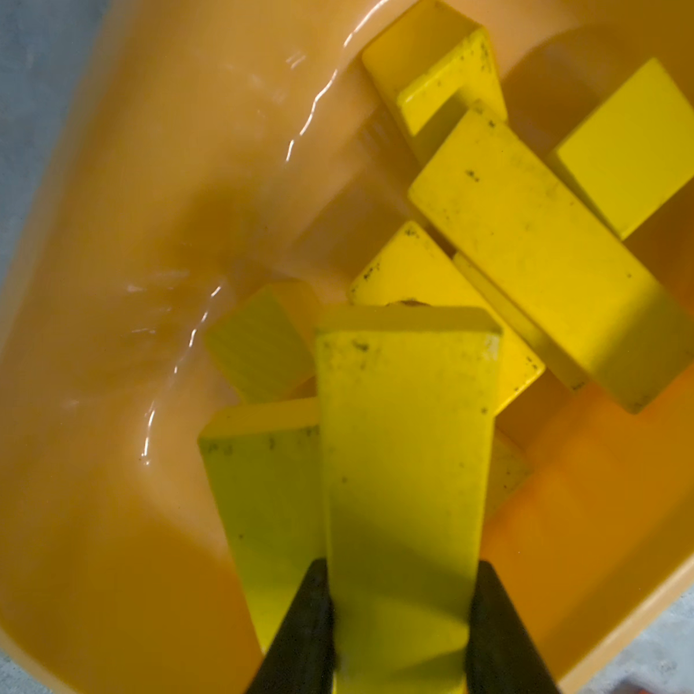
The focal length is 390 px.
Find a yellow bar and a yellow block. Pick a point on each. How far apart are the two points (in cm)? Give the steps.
Yellow bar: at (258, 442), depth: about 9.1 cm
Yellow block: at (485, 189), depth: about 10.8 cm
Difference across the image: about 8.4 cm
Depth difference = 10.8 - 9.1 = 1.7 cm
Total distance = sqrt(difference across the image^2 + depth difference^2) = sqrt(8.4^2 + 1.7^2) = 8.6 cm
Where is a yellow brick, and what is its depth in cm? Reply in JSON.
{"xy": [431, 59], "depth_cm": 10.9}
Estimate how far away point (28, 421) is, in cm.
11.3
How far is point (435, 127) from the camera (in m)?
0.112
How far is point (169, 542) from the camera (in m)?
0.163
